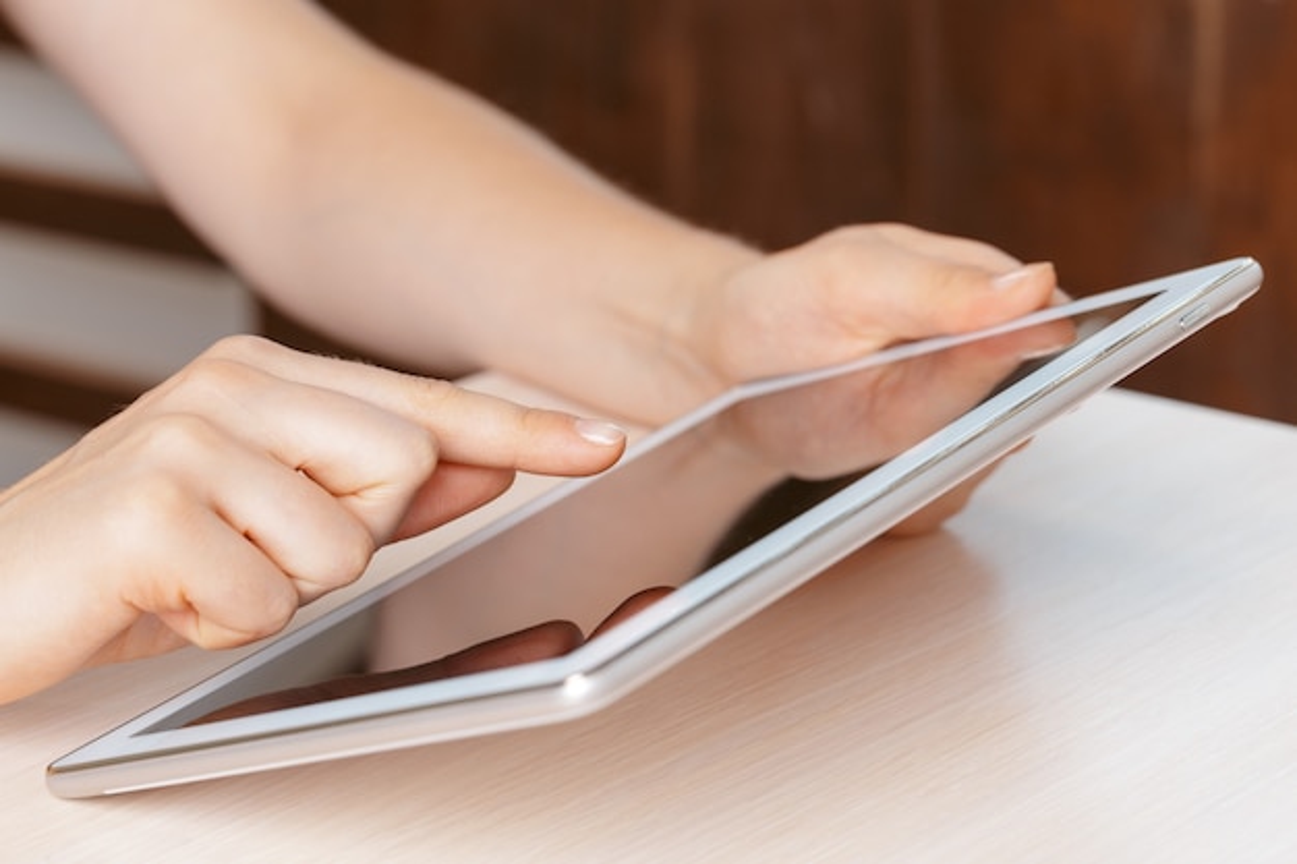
Please tell me how long the digital tablet at [653, 550] is. 237 millimetres
Please tell me how long the tablet screen is. 198 millimetres
Along the viewing direction, how far away is the digital tablet at [653, 550]? 581 millimetres
Where along the depth axis is the tablet screen, counting from the camera? 602 millimetres
